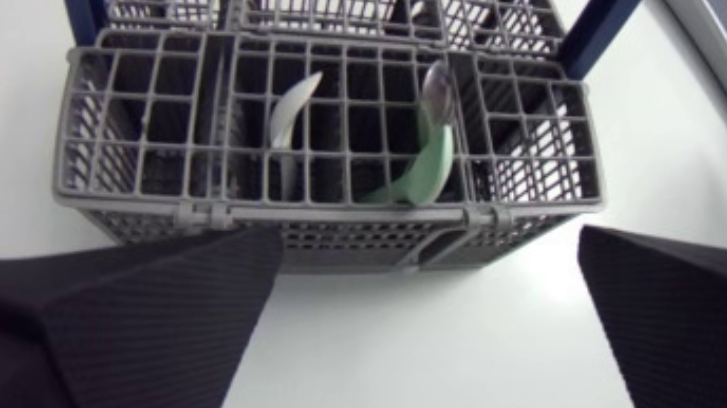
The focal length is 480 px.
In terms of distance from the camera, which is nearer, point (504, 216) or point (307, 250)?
point (504, 216)

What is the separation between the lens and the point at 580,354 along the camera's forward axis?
28.2cm

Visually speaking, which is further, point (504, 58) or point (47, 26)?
point (47, 26)

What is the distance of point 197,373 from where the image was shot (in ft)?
0.261

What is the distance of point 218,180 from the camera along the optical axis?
0.522 ft

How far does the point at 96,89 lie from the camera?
0.167 m

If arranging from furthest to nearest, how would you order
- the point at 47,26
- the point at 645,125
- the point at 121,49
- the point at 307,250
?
the point at 645,125 > the point at 47,26 > the point at 307,250 > the point at 121,49

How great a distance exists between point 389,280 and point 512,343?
0.086 meters

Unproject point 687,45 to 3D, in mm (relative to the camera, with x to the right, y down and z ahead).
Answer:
(354, -163, 415)

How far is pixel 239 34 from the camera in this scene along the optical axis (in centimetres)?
17.5

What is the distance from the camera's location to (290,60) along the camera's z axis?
0.178 metres

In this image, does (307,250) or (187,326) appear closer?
(187,326)

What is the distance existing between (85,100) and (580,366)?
12.19 inches

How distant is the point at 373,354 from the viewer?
264mm

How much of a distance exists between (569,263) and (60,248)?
1.067 feet

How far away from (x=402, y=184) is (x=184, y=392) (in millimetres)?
114

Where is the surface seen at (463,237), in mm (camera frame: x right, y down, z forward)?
(42, 15, 202)

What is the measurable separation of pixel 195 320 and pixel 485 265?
229mm

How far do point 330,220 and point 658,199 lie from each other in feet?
0.991

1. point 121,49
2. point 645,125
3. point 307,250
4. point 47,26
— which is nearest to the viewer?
point 121,49

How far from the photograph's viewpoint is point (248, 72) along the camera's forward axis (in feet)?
0.578

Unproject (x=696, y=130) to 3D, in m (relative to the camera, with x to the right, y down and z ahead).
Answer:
(0.315, -0.059, 0.372)

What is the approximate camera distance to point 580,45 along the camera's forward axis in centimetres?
18.7
